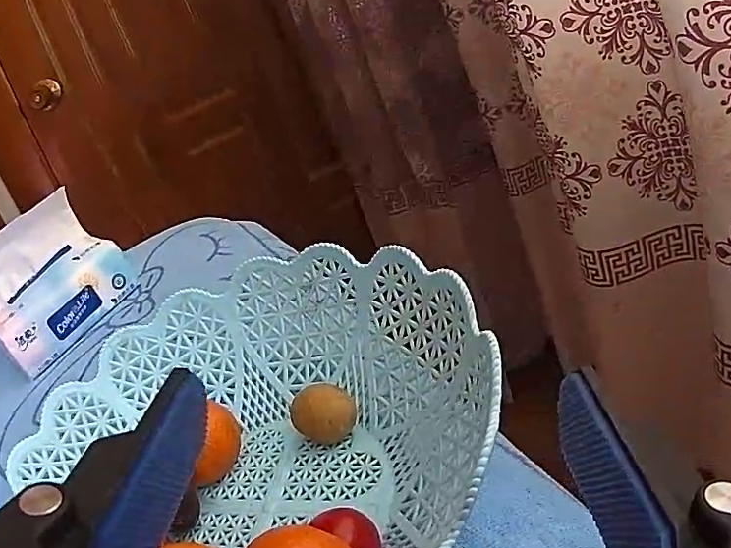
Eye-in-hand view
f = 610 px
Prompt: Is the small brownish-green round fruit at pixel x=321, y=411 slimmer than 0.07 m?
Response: yes

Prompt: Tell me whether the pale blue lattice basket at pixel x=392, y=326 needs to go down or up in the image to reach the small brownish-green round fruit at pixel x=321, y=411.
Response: down

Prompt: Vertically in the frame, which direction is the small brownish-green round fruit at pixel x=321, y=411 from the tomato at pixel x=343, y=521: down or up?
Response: up

